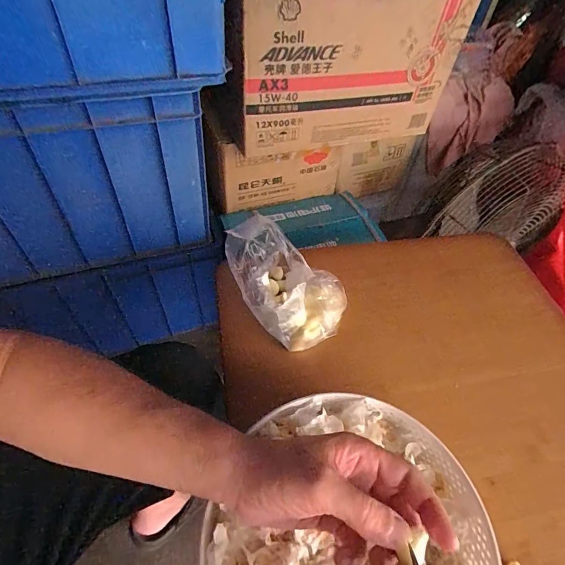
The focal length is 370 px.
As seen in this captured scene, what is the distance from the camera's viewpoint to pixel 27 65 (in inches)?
17.48

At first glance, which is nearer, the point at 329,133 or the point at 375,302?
the point at 375,302

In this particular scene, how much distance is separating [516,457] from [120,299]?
0.703 metres

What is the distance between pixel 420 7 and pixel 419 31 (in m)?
0.036

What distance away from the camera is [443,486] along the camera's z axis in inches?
14.19

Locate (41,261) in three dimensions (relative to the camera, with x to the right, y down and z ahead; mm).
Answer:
(-430, -38, 668)

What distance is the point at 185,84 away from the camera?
52.1 cm

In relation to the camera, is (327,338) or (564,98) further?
(564,98)

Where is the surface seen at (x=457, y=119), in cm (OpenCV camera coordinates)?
(48.2, -44.7, 102.8)

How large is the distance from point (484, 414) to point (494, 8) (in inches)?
47.72

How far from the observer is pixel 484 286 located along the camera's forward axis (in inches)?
21.96

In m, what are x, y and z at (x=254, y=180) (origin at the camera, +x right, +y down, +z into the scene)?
(-0.058, -0.211, 0.772)

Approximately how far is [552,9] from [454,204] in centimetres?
78.6

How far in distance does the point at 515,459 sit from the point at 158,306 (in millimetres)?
661

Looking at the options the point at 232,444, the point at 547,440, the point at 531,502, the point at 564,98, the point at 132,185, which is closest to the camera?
the point at 232,444

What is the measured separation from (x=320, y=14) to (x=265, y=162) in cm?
28.0

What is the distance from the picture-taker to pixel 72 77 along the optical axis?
18.58 inches

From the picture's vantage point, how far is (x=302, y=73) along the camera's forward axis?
1.899ft

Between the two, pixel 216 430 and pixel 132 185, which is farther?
pixel 132 185

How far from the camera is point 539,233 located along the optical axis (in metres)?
0.909

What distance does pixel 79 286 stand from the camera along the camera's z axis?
720mm

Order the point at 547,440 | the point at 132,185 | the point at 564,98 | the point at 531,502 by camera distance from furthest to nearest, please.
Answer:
the point at 564,98 → the point at 132,185 → the point at 547,440 → the point at 531,502

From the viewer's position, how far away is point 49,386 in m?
0.303
